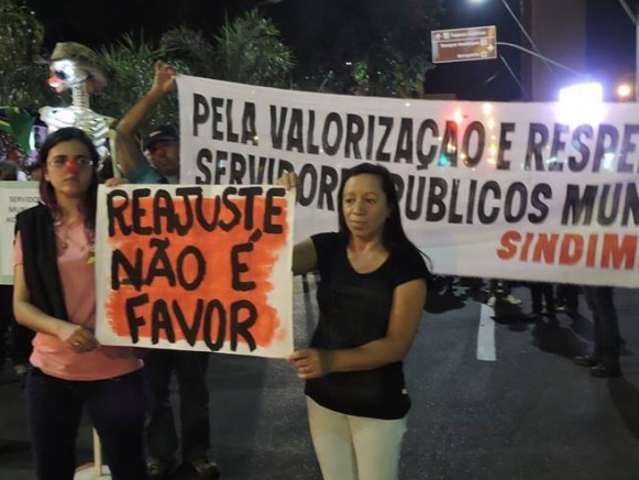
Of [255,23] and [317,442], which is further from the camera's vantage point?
[255,23]

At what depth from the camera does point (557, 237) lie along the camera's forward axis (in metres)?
4.07

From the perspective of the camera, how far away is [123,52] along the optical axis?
1492 cm

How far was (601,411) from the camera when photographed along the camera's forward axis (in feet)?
18.2

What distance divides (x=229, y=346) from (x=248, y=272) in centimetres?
30

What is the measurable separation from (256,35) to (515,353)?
12424 millimetres

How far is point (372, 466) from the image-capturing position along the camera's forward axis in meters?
2.80

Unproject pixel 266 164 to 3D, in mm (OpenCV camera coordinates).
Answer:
(-295, -423, 4389)

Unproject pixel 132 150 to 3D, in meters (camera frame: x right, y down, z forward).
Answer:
(-0.98, -0.47, 4.15)

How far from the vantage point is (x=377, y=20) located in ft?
73.5

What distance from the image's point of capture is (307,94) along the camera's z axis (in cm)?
433

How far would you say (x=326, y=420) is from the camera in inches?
114

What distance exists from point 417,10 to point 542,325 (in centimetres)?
1622

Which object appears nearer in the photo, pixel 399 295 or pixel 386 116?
pixel 399 295

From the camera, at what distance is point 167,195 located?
3156 mm

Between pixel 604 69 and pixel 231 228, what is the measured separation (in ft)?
174

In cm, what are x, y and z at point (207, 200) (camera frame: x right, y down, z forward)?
(-44, -15, 311)

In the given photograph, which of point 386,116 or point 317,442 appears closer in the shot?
point 317,442

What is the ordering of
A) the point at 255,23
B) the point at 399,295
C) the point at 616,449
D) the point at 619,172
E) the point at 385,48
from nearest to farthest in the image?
the point at 399,295
the point at 619,172
the point at 616,449
the point at 255,23
the point at 385,48

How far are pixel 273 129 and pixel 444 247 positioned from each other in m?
1.15

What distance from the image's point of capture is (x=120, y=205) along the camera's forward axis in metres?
3.18

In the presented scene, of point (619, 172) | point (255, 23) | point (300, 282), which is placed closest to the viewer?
point (619, 172)

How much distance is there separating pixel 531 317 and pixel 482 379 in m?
2.71
